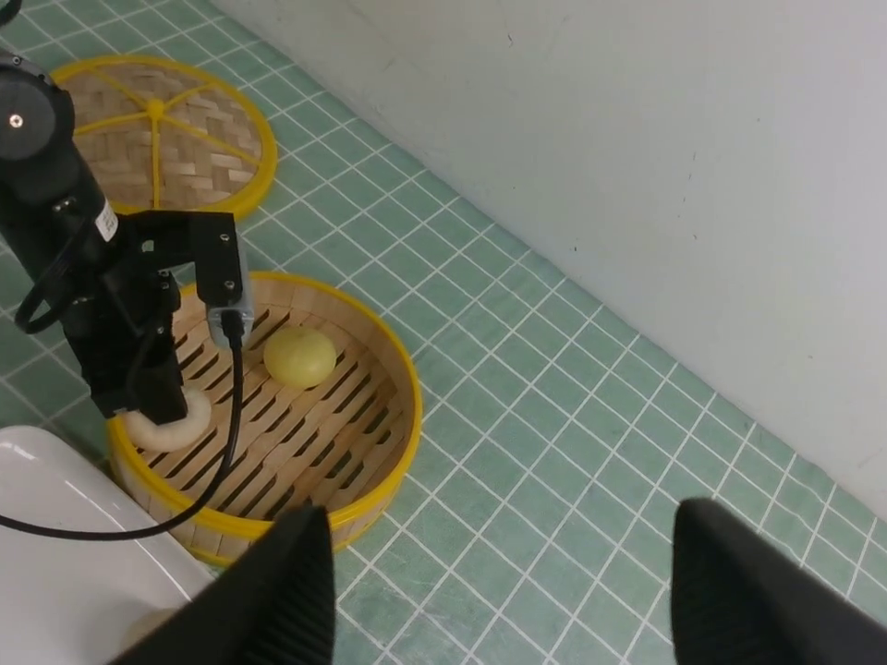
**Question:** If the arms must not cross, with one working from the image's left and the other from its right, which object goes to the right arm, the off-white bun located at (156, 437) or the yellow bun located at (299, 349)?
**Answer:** the yellow bun

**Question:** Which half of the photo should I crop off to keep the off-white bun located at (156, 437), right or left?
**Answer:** right

